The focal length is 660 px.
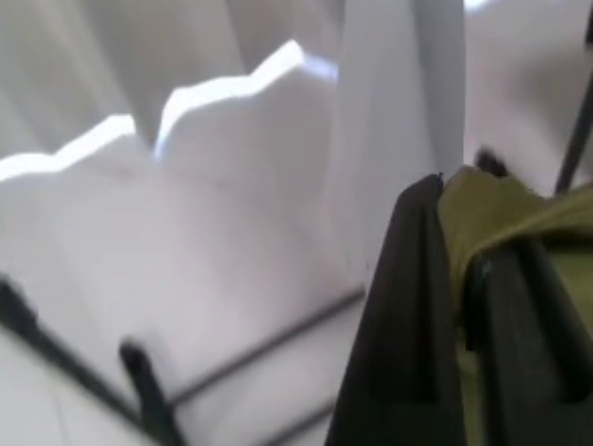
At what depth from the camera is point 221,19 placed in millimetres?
1306

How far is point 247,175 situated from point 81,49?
1.199 ft

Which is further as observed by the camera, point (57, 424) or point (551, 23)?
point (551, 23)

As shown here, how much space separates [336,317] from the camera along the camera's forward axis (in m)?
1.11

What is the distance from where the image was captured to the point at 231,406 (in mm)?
1054

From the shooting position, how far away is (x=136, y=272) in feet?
4.00

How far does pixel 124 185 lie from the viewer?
1337mm

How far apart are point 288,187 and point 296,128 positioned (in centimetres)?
14.9

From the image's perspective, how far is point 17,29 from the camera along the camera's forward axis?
3.768 ft

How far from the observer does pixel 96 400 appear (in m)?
0.77

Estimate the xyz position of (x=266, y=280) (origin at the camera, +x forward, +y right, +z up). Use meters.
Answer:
(1.171, -0.048, -0.101)

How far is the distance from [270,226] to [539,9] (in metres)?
0.83

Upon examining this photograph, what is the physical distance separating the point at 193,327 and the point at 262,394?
0.566 feet

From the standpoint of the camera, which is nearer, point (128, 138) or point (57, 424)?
point (57, 424)

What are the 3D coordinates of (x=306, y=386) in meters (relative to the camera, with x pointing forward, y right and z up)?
(1.053, 0.020, -0.258)

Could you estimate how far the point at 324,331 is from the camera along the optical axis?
109.9 centimetres

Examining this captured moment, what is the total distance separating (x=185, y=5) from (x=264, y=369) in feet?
2.23

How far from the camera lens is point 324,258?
1176 millimetres

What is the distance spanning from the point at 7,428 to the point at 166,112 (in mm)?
651

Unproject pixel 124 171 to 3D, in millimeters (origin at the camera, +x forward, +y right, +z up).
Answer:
(1356, -331, 102)

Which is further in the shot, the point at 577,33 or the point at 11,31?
the point at 577,33
